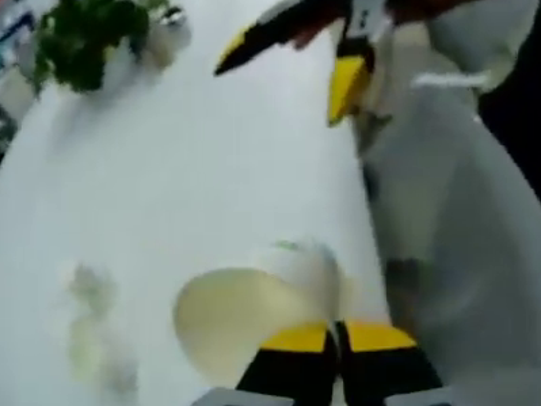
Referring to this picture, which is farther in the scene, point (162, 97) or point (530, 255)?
point (162, 97)

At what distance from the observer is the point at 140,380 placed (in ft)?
1.02

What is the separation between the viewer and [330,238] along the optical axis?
355 millimetres

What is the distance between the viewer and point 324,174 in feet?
1.32

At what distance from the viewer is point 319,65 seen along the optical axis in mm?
536

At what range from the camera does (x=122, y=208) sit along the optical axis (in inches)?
17.82

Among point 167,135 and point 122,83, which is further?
point 122,83

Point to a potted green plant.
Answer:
(91, 29)

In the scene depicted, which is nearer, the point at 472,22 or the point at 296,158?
the point at 296,158

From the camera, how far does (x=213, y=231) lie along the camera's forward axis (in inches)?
15.54

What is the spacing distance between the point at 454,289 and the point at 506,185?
12.0 centimetres

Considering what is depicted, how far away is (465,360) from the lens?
0.667 feet

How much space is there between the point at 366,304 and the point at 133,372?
1.074 ft

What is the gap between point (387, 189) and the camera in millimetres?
356

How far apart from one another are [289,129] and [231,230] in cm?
18.9

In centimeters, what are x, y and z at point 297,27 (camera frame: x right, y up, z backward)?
(1.9, 16.9, -24.3)

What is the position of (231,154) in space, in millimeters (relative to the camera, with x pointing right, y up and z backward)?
(-64, 77, -457)

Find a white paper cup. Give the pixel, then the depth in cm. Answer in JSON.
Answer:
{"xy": [229, 322], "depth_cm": 10.1}

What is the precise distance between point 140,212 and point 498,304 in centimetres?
49.0
